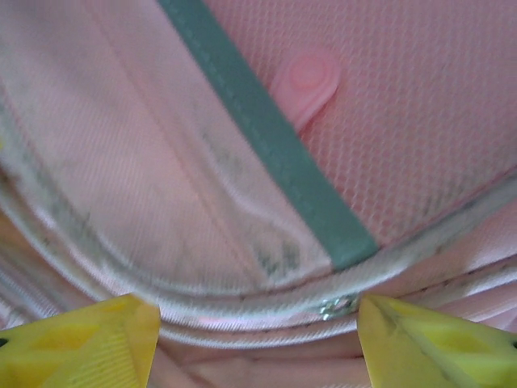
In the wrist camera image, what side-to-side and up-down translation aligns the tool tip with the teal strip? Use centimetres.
The offset is 0.1 cm right and 5.1 cm up.
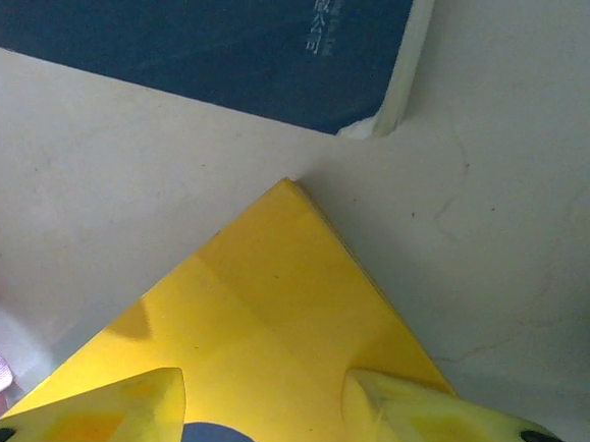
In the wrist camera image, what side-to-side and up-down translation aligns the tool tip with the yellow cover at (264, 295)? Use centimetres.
The offset is 0.1 cm left and 2.2 cm up.
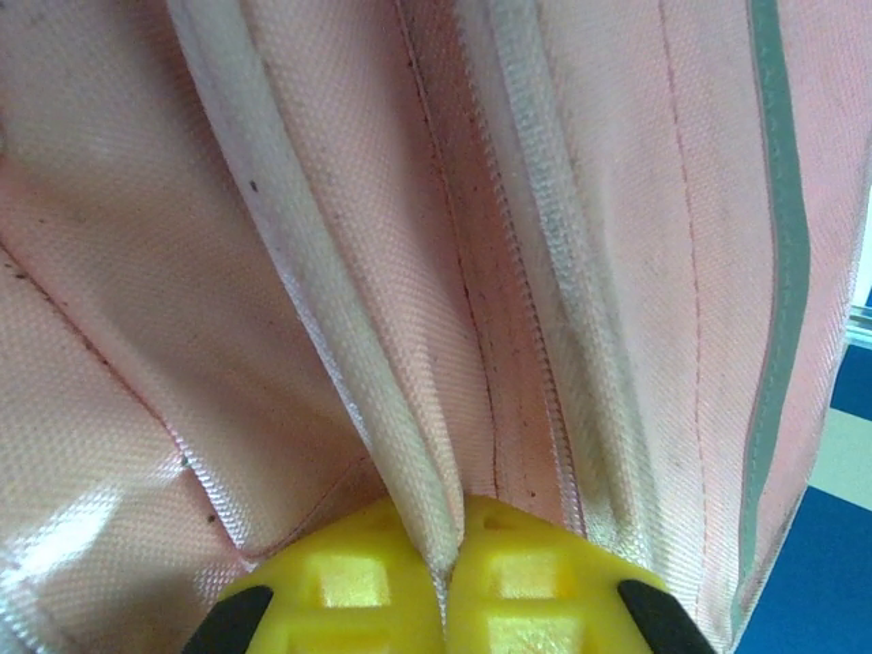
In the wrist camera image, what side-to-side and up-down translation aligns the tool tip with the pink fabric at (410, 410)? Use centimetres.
The offset is 0.5 cm left and 3.0 cm up.
